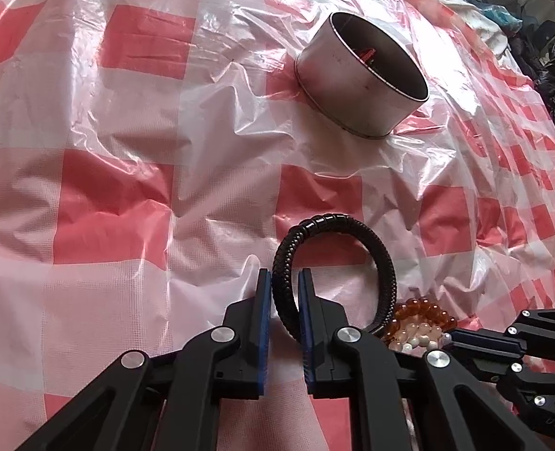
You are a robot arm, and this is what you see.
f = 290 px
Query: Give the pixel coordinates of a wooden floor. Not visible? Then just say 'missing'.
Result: missing
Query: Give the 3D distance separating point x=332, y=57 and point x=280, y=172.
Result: 8.7 cm
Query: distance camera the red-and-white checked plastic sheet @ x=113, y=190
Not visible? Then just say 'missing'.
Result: 11.9 cm
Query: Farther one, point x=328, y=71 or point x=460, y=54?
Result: point x=460, y=54
